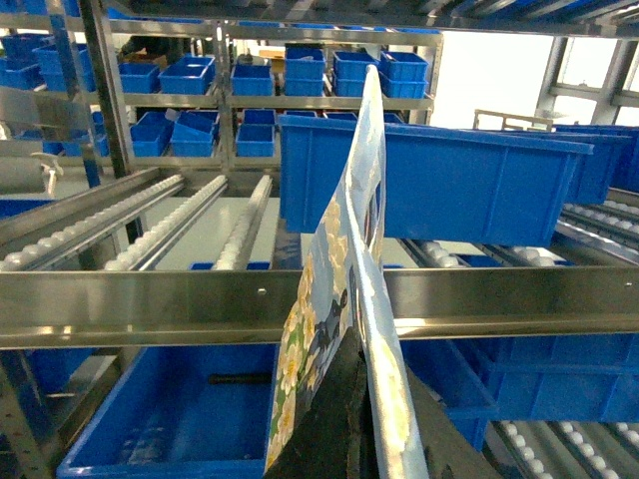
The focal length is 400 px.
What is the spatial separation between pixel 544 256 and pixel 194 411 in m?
0.967

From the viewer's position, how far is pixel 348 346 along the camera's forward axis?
0.083m

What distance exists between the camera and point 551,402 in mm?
904

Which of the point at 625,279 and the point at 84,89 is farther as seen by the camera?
the point at 84,89

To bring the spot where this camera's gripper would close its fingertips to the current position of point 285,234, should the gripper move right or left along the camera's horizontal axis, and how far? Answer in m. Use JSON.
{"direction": "left", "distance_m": 0.078}

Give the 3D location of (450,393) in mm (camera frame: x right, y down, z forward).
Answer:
(307, 363, 997)

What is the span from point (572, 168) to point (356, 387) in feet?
2.166

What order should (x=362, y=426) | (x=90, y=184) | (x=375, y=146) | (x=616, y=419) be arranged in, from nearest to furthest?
(x=362, y=426)
(x=375, y=146)
(x=616, y=419)
(x=90, y=184)

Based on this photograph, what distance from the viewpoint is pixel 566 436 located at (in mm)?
970

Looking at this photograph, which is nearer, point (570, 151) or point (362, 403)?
point (362, 403)

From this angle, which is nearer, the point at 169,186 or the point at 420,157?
the point at 420,157

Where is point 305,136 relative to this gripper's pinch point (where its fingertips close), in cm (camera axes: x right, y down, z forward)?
(-4.1, -18.3, 46.7)

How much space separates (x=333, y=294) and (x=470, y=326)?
1.446 ft

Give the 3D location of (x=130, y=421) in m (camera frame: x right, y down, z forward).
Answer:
(-0.467, 0.410, 0.942)

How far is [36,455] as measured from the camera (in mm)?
697

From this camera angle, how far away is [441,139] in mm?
579

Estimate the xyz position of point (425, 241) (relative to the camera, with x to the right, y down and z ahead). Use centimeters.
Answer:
(16.2, -1.1, 66.1)

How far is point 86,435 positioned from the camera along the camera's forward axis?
743mm

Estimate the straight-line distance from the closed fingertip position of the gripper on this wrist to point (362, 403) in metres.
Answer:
0.027

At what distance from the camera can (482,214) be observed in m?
0.628

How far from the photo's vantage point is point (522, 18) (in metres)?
1.210

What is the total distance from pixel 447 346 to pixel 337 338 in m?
1.001

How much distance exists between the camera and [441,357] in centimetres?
107.8

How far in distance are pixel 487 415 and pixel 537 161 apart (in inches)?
22.90

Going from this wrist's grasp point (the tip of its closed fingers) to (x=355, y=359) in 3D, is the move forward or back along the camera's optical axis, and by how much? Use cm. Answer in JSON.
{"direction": "back", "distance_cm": 2.1}

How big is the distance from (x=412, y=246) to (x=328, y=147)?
0.236 m

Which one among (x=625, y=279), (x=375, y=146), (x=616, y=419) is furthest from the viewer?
(x=616, y=419)
